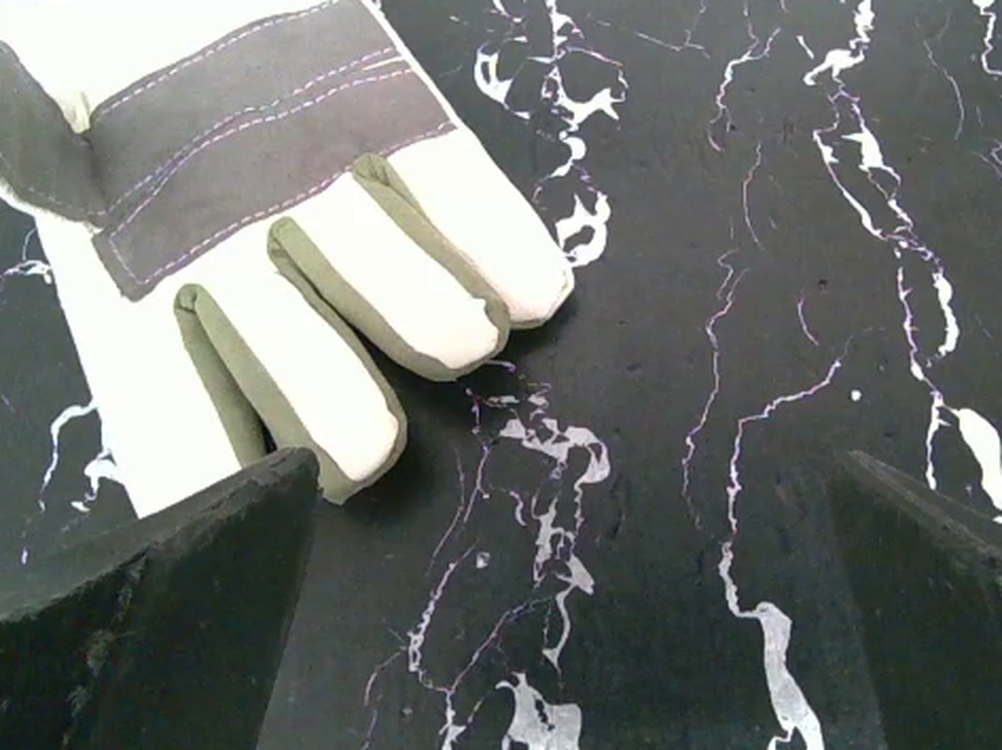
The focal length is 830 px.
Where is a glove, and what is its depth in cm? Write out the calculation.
Position in the image: (244, 174)
Edge pixels: (61, 300), (445, 102)
Size in pixels = √((445 − 61)² + (300 − 102)²) = 432 px
True size ≈ 13.3 cm
Distance = focal length × true size / size in pixels = 830 × 13.3 / 432 = 25.6 cm
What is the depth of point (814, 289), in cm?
23.4
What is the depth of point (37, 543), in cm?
22.1
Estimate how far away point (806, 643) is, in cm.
19.0
